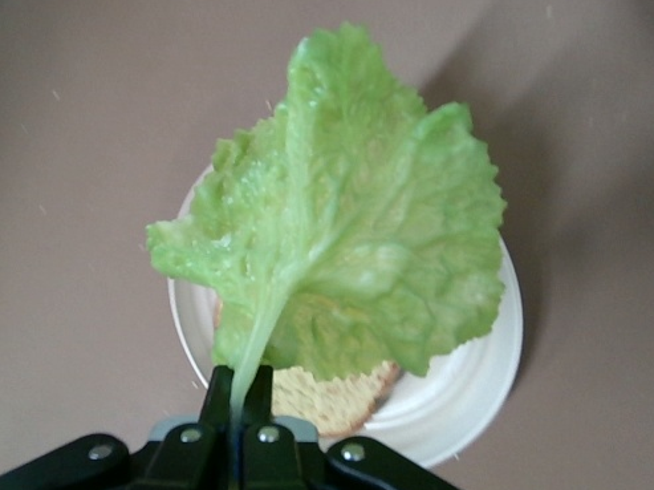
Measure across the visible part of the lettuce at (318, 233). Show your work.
Physical size: about 9.8 cm
Opposite edges: (218, 294), (475, 140)
Size in the image = sqrt((475 - 218)^2 + (294 - 140)^2) = 300 px
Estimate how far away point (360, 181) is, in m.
0.160
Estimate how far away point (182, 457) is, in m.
0.109
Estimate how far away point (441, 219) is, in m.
0.164
